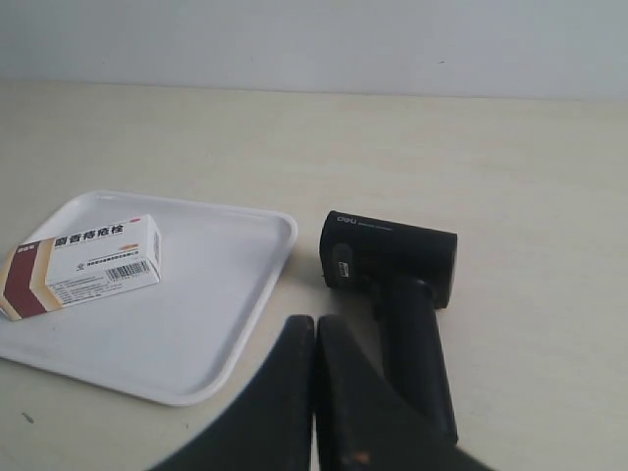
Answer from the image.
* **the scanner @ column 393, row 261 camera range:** 33.2 centimetres
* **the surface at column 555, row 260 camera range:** 38.6 centimetres
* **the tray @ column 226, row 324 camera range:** 37.8 centimetres
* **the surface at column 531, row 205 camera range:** 43.8 centimetres
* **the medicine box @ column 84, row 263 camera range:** 40.3 centimetres
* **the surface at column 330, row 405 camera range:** 8.2 centimetres
